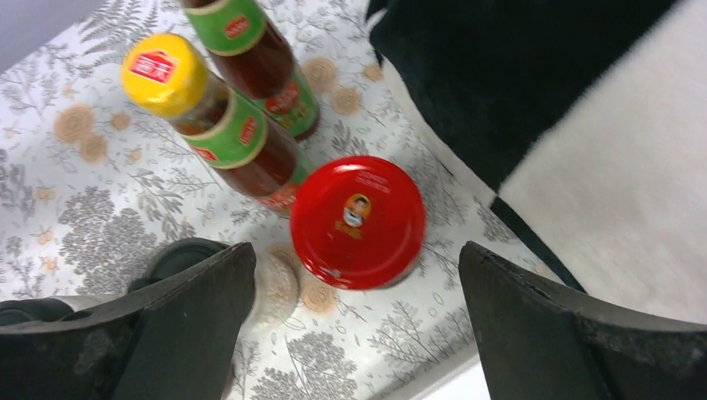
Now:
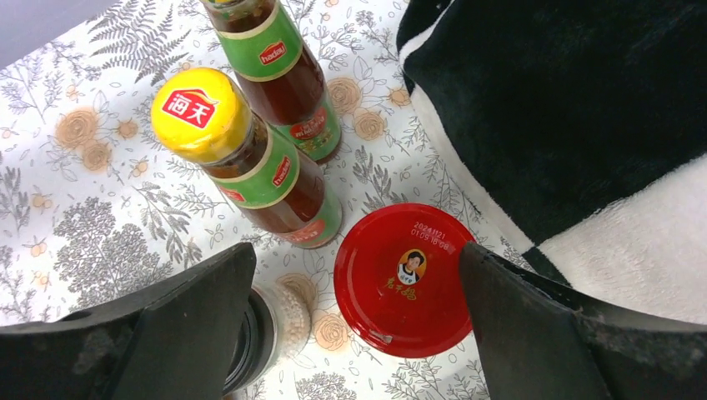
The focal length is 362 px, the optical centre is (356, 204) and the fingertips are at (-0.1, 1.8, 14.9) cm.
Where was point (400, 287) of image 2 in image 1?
[347, 229]
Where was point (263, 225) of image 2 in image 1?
[240, 188]
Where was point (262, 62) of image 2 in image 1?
[227, 36]
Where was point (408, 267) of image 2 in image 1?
[353, 211]
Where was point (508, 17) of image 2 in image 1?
out of view
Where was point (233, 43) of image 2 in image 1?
[198, 19]
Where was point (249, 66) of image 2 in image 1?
[216, 40]
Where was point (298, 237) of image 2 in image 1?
[277, 201]
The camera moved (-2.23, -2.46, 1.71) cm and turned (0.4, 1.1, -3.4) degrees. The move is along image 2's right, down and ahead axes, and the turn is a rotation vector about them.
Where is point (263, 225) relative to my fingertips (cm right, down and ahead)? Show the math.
Same point in image 1: (240, 188)
Lens distortion: small
With the camera's turn undone = (240, 188) rotated by (-0.4, -1.1, 3.4) degrees = (233, 183)
Shift in y = 183 − 225 = -42 px
Pixels from centre = 183 − 204 = -21 px
Depth = (focal length × move down − pixels from centre × move ahead) / shift = (362 × (-2.46) − (-21) × 1.71) / (-42) = (-890.52 − (-35.91)) / (-42) = -854.61 / (-42) = 20.3 cm
Right of the camera = (x − centre x) × depth / focal length = (263 − 356) × 20.3 / 362 = -5.2 cm
Down from the camera = (y − centre y) × depth / focal length = (225 − 204) × 20.3 / 362 = 1.2 cm
From the fingertips = (right, down, depth) − fingertips = (-5.2, 1.2, 20.3) − (-0.1, 1.8, 14.9) = (-5.1, -0.6, 5.4) cm
Between the fingers? no
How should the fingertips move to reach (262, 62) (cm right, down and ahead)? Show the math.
Same point in image 1: (227, 36)
Lens distortion: small
With the camera's turn undone = (227, 36) rotated by (-0.4, -1.1, 3.4) degrees = (230, 30)
Shift in x = 230 − 262 = -32 px
Pixels from centre = 230 − 356 = -126 px
Depth = (focal length × move right − pixels from centre × move ahead) / shift = (362 × (-2.23) − (-126) × 1.71) / (-32) = (-807.26 − (-215.46)) / (-32) = -591.8 / (-32) = 18.5 cm
Right of the camera = (x − centre x) × depth / focal length = (262 − 356) × 18.5 / 362 = -4.8 cm
Down from the camera = (y − centre y) × depth / focal length = (62 − 204) × 18.5 / 362 = -7.3 cm
From the fingertips = (right, down, depth) − fingertips = (-4.8, -7.3, 18.5) − (-0.1, 1.8, 14.9) = (-4.7, -9.1, 3.6) cm
Between the fingers? no
